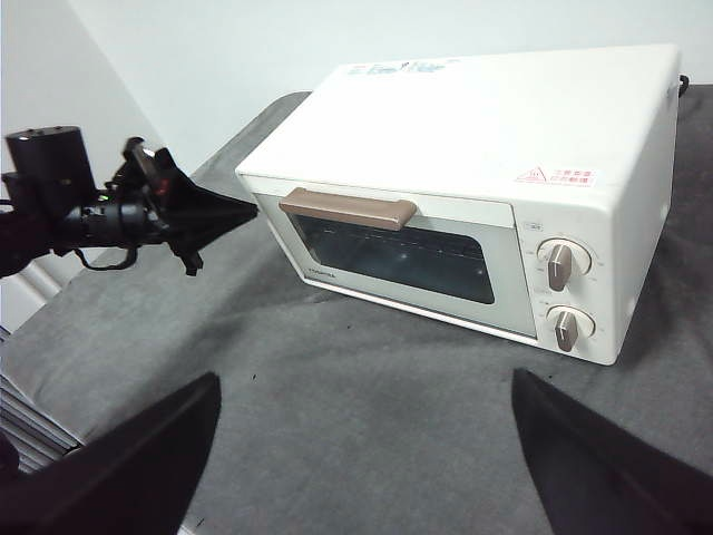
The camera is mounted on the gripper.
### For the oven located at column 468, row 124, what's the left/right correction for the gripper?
Approximately 3.4 in to the right.

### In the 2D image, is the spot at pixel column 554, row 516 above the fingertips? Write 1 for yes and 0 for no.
0.

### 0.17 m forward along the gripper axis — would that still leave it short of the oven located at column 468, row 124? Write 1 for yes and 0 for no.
1

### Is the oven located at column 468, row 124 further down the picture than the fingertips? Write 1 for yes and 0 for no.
0.

